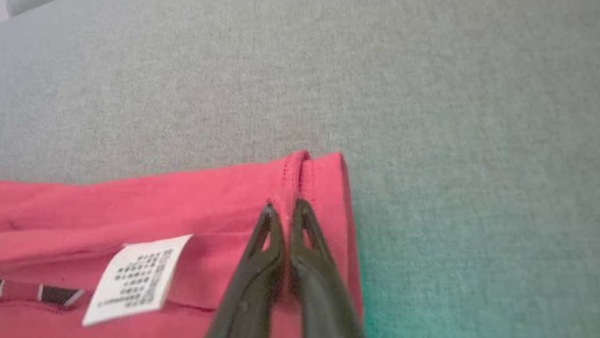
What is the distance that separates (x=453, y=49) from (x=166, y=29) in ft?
0.64

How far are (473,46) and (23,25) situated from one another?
0.42 meters

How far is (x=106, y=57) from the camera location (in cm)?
23.4

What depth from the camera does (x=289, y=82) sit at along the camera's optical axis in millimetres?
183

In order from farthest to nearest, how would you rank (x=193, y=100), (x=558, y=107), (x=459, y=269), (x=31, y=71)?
(x=31, y=71), (x=193, y=100), (x=558, y=107), (x=459, y=269)

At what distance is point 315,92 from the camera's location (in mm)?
176

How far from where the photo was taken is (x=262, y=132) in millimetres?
171

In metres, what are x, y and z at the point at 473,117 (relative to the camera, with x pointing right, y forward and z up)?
(0.082, 0.153, 0.024)

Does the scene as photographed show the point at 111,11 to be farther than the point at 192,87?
Yes

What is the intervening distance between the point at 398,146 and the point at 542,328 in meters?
0.09

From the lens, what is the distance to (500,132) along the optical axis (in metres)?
0.15

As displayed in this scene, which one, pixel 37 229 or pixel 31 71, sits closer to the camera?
pixel 37 229

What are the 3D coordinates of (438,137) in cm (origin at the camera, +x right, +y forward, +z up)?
(6.5, 15.2, 1.5)

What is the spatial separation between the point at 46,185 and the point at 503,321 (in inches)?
9.46

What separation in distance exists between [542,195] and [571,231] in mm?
17

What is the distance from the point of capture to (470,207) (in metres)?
0.14

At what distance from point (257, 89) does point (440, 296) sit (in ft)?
0.46

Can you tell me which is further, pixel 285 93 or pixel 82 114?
pixel 82 114

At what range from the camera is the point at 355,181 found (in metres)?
0.15

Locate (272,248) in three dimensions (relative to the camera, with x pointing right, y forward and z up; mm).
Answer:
(-7, 80, -21)

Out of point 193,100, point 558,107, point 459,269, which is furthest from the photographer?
point 193,100

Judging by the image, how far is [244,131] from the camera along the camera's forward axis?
174mm

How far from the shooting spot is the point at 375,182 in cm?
14.8
